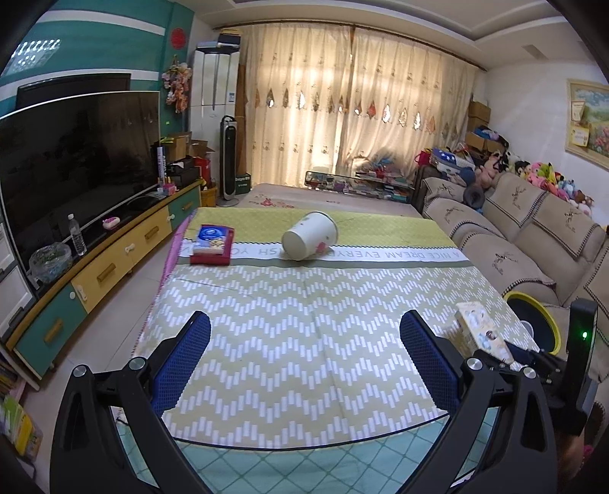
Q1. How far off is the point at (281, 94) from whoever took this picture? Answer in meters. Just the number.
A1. 2.341

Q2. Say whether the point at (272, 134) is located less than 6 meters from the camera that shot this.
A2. Yes.

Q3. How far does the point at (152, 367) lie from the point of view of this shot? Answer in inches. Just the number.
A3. 2.5

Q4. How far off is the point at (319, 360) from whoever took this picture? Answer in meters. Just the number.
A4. 0.238

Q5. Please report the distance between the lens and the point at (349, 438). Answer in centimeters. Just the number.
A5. 16.0

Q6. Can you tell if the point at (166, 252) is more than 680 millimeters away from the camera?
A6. Yes.

